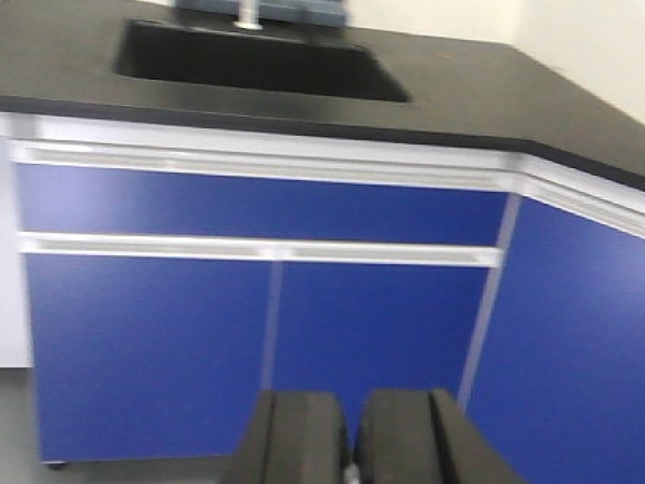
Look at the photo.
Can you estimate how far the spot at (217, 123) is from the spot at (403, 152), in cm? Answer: Straight line: 29.4 centimetres.
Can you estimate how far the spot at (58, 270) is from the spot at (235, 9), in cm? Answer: Straight line: 80.3 centimetres.
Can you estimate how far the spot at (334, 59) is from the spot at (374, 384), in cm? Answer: Straight line: 71.4 centimetres.
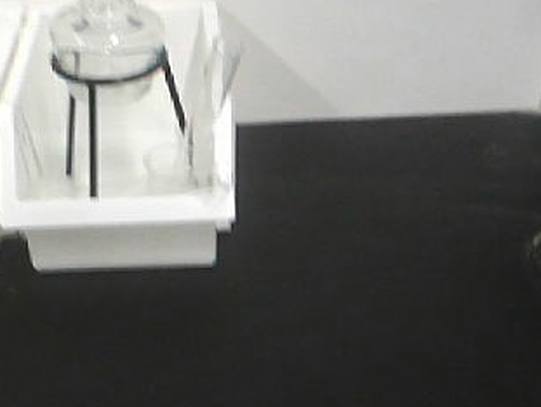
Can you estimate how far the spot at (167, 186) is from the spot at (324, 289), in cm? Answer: Straight line: 14.2 centimetres.
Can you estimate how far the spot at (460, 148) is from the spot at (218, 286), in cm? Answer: Straight line: 27.3 centimetres.
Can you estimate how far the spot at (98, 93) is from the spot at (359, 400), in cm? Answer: Straight line: 25.9 centimetres.
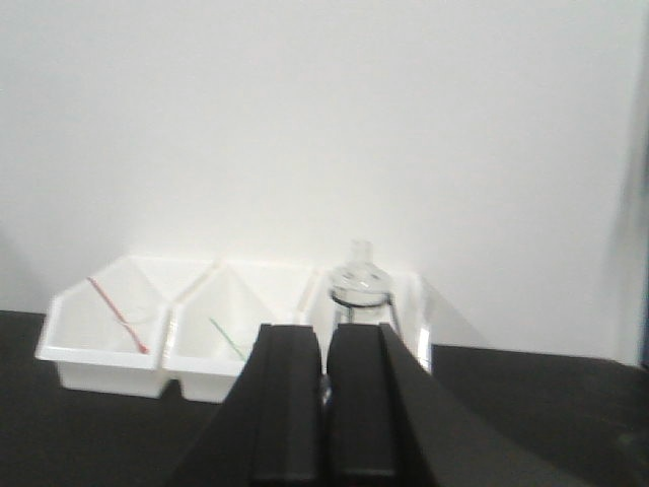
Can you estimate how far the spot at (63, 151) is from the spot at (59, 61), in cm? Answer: Straight line: 13.7 centimetres.
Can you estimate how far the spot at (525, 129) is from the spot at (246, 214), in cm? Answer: Straight line: 42.5 centimetres.
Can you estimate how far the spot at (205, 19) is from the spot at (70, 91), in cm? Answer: Straight line: 24.2 centimetres.
